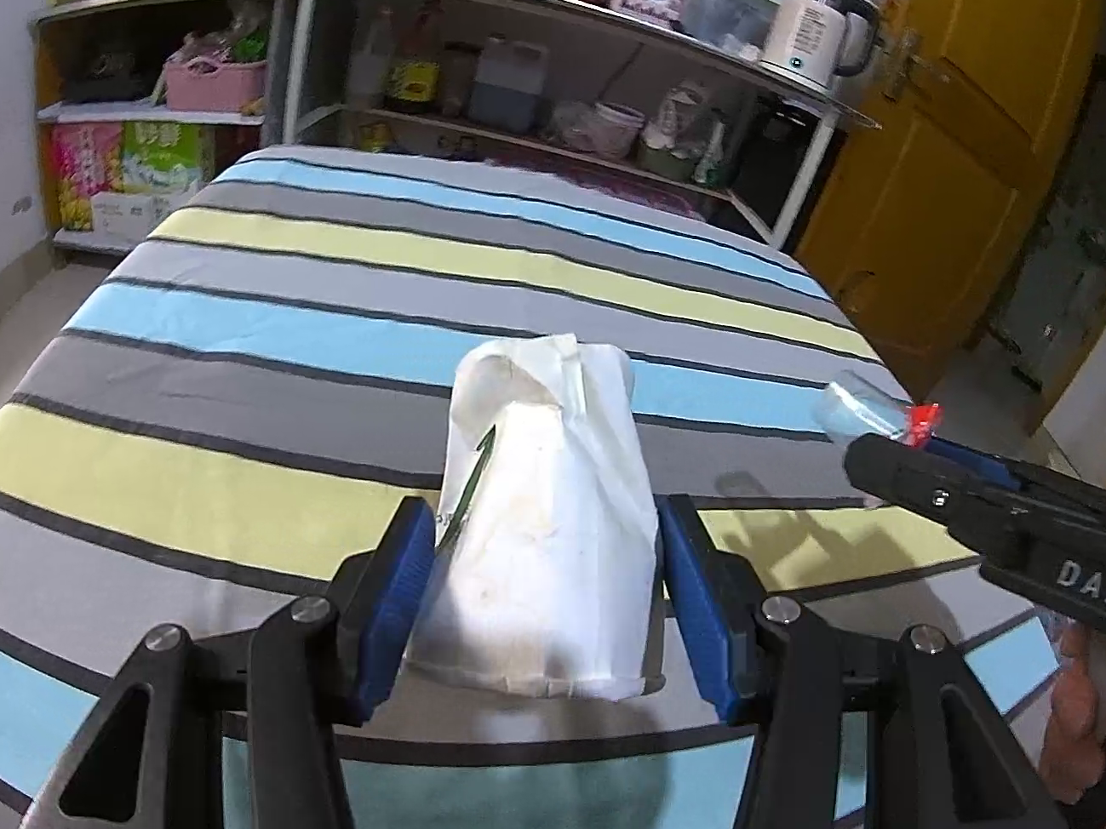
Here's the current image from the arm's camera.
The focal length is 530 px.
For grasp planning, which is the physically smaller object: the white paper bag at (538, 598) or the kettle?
the white paper bag

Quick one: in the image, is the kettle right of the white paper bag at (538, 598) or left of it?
right

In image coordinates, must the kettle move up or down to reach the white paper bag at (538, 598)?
down

